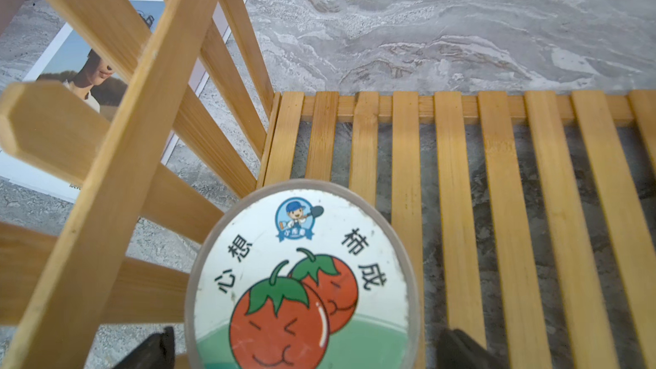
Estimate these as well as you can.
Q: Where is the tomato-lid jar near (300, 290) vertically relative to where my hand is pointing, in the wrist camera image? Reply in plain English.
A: Offset is 1.4 cm up.
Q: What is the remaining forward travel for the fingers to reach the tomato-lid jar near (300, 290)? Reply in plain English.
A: Close to 0.6 cm.
